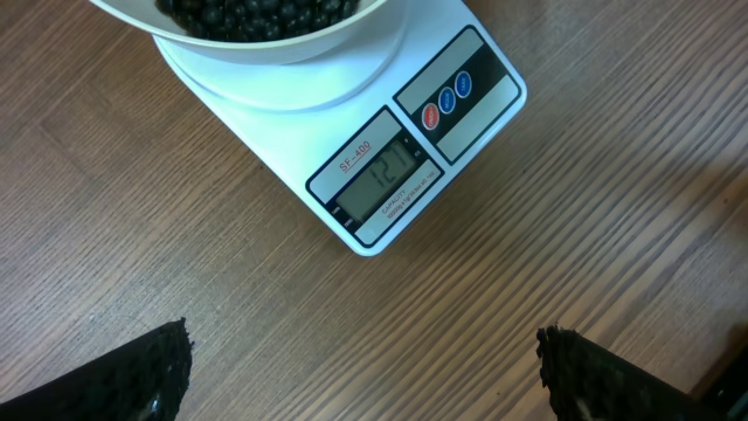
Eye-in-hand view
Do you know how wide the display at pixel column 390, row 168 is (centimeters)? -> 2.0 cm
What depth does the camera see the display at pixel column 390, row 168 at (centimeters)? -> 22.7 cm
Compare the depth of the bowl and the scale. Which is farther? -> the scale
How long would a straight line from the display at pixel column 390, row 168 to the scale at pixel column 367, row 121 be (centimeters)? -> 3.1 cm
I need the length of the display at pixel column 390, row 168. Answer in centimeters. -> 5.0 cm
